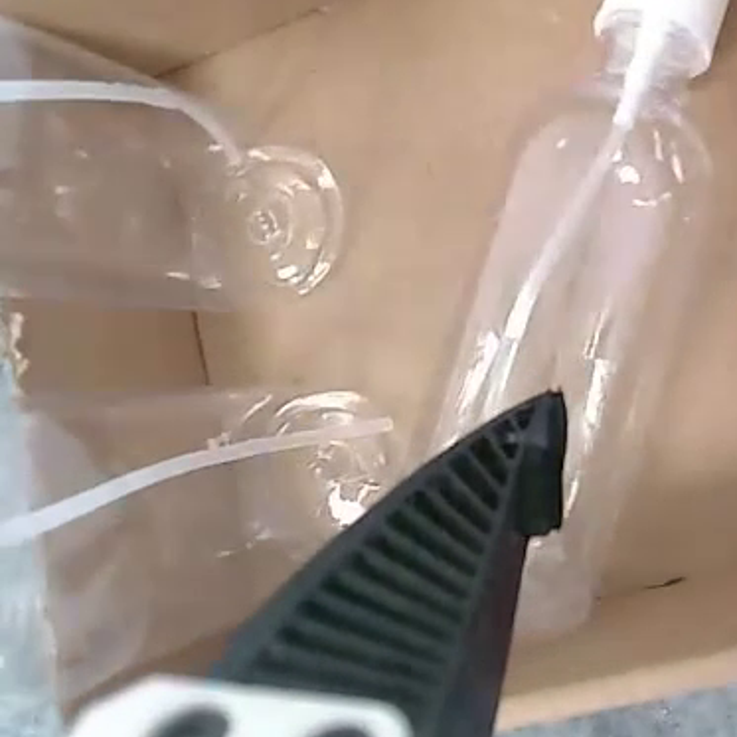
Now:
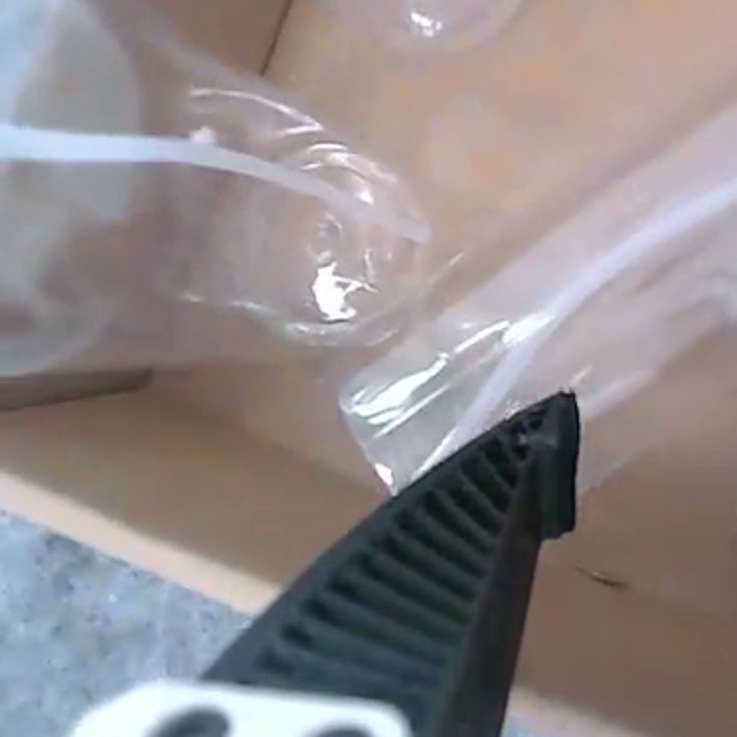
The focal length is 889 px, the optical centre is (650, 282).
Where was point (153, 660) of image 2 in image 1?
out of view
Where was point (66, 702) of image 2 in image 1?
out of view
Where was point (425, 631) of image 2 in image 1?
on the gripper
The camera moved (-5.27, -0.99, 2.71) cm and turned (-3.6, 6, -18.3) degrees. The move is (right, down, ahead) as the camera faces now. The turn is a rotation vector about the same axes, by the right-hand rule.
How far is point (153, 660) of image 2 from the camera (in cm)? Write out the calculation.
In image 1: out of view, so can't triangulate
Depth by eye ≈ 17.4 cm
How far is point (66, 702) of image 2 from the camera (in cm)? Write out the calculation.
In image 1: out of view, so can't triangulate
Depth by eye ≈ 17.5 cm
